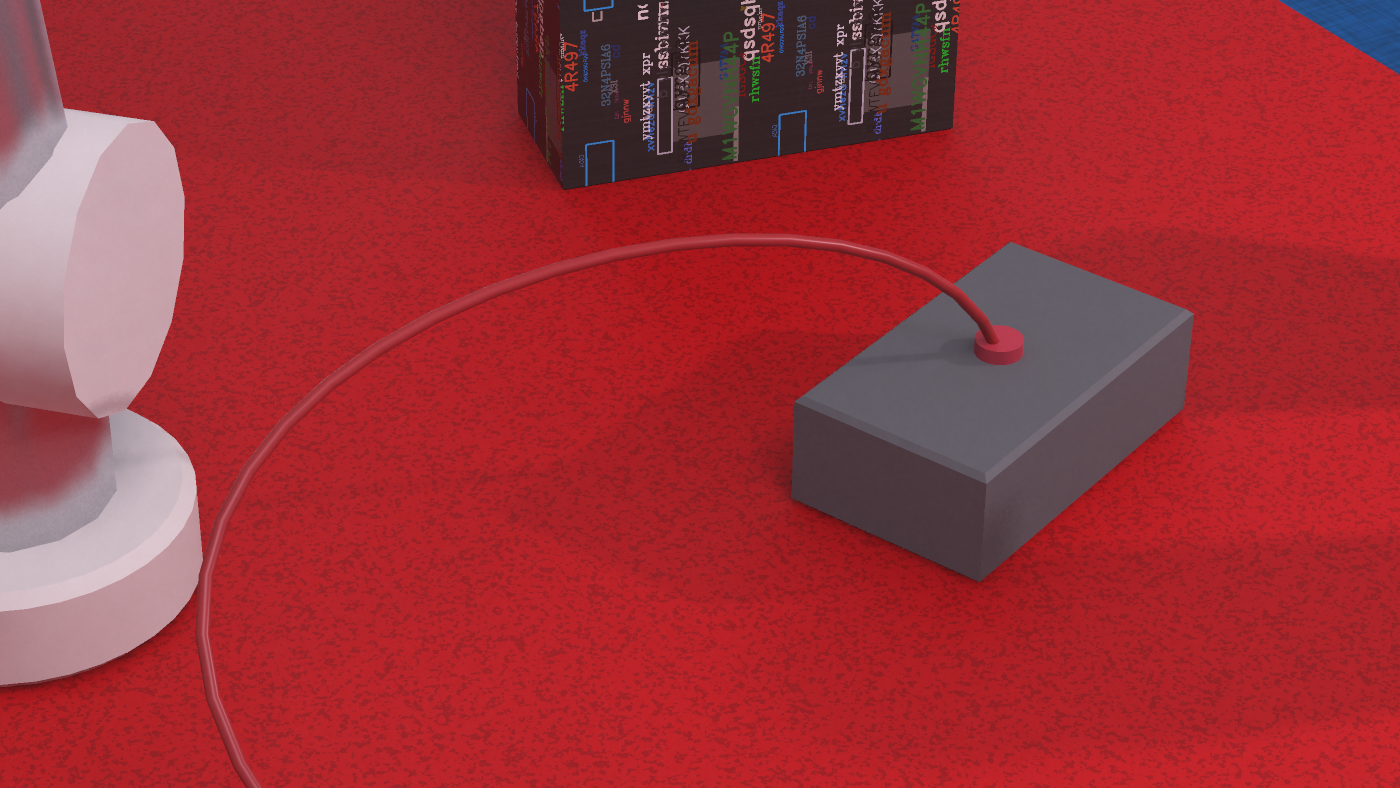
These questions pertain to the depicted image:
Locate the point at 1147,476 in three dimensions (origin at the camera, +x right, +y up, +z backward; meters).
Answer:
(0.146, -0.027, -1.110)

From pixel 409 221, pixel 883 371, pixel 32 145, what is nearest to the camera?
pixel 32 145

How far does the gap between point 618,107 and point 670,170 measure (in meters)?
0.036

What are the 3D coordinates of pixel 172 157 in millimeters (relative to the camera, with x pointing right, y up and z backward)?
(-155, 70, -1002)

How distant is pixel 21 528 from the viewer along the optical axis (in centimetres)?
100.9

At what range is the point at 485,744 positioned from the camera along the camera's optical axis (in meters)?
0.994

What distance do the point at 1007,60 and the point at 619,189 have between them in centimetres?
18.3

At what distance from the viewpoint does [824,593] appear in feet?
3.465

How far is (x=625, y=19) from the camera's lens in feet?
4.028

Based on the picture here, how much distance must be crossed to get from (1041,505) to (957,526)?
0.118 feet

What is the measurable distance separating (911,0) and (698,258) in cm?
13.2

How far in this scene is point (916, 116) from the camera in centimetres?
129.1

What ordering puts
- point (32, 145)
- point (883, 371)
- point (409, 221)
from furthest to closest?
1. point (409, 221)
2. point (883, 371)
3. point (32, 145)

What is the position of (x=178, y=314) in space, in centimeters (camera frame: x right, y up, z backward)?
(-18.2, 2.8, -118.6)

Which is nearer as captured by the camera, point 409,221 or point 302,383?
point 302,383

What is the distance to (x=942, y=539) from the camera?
3.479ft

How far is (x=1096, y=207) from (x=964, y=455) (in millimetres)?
233

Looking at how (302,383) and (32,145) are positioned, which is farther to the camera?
(302,383)

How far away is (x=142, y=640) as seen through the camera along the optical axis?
102.6cm

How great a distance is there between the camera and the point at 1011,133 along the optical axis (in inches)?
51.09

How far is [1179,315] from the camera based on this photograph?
1.115 metres

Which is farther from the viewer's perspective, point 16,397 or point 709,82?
point 709,82

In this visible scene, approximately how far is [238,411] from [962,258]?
0.879ft
